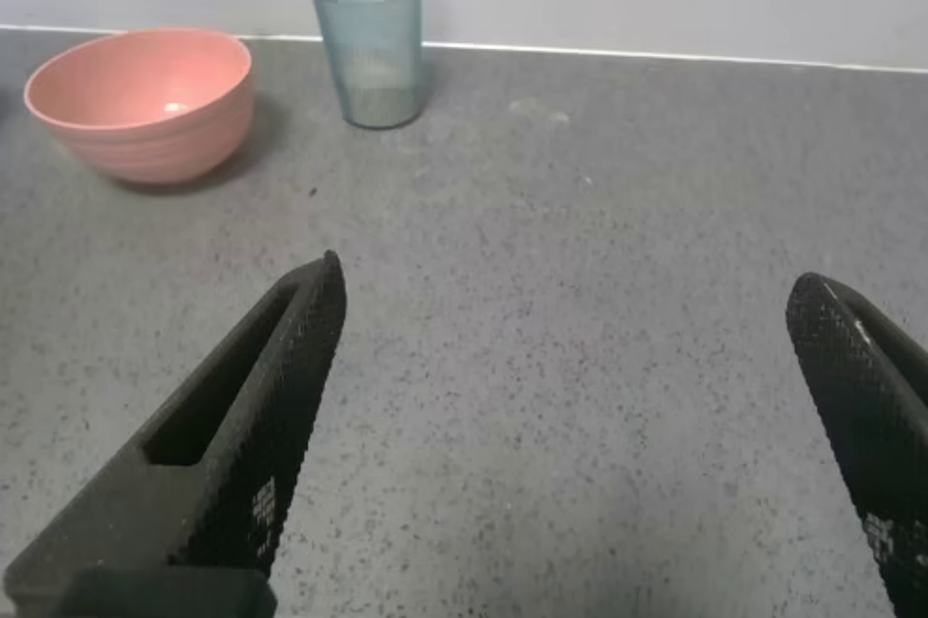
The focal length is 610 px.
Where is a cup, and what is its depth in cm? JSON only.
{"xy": [369, 47], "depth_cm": 46.8}
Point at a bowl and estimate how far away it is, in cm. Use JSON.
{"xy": [139, 106], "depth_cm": 47.9}
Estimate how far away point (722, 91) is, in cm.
59.2
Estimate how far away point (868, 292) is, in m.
0.408
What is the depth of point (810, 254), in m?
0.431
